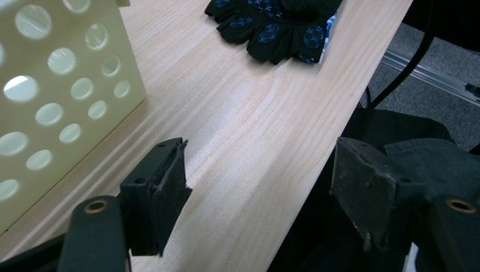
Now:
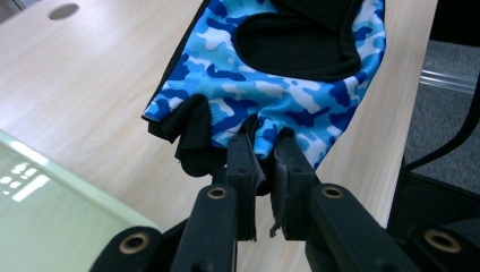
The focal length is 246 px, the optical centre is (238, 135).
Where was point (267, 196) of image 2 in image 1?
[244, 49]
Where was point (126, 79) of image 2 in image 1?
out of view
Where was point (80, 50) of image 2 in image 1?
out of view
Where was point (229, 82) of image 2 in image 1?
out of view
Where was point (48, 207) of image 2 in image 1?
out of view
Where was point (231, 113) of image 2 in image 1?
out of view
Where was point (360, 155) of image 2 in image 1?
[349, 33]
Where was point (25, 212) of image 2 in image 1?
out of view
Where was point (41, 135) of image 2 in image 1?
out of view
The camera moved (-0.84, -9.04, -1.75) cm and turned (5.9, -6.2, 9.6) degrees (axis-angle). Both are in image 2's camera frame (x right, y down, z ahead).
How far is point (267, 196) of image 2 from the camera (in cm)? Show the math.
Same point in image 1: (244, 49)
Lens distortion: small
With the camera's turn undone = (244, 49) rotated by (-5.9, 6.2, -9.6) degrees = (258, 74)
Shift in y = 74 - 196 = -122 px
Pixels from centre = 74 - 135 = -61 px
Depth = (focal length · move down - pixels from centre · move ahead) / shift = (246 · (-9.04) - (-61) · (-1.75)) / (-122) = (-2223.84 - 106.75) / (-122) = -2330.59 / (-122) = 19.1 cm
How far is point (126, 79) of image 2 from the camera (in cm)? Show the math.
Same point in image 1: out of view, so can't triangulate
Depth ≈ 28.9 cm
